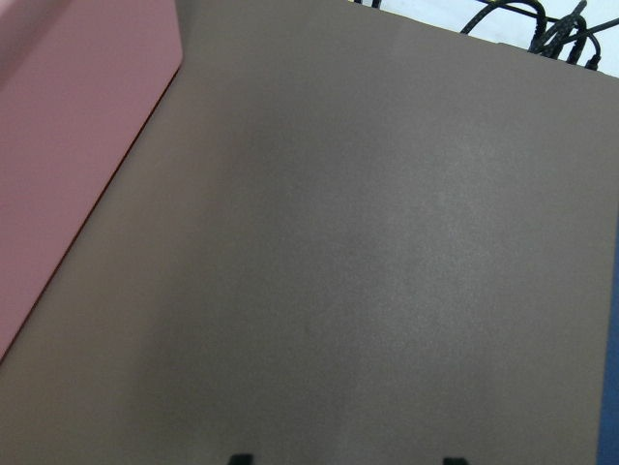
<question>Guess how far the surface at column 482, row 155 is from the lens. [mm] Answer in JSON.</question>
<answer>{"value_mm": 234}</answer>
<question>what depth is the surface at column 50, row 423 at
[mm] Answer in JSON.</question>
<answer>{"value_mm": 172}</answer>
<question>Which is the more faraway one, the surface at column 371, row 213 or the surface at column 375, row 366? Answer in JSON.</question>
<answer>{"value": "surface at column 371, row 213"}</answer>
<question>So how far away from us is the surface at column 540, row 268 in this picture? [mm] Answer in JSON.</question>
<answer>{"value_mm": 209}</answer>
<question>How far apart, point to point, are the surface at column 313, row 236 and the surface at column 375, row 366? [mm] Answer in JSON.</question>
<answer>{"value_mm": 64}</answer>
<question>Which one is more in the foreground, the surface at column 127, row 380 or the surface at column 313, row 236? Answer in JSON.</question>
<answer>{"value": "surface at column 127, row 380"}</answer>
